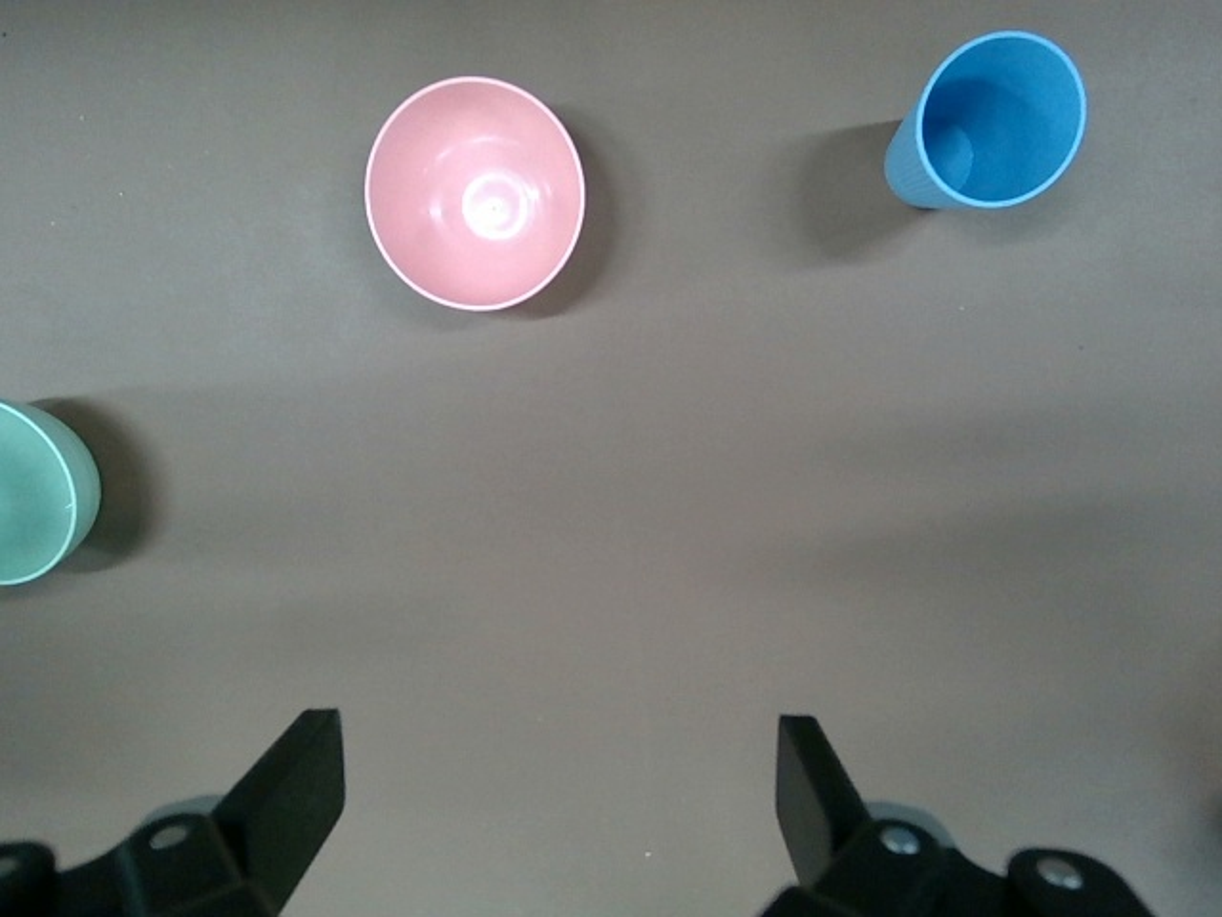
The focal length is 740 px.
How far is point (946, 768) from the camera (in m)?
0.552
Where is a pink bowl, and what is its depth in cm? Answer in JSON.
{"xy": [472, 176], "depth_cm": 48.1}
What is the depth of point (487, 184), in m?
0.483
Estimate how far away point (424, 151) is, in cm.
46.3
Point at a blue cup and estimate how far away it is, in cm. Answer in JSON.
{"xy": [995, 128], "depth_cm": 43.5}
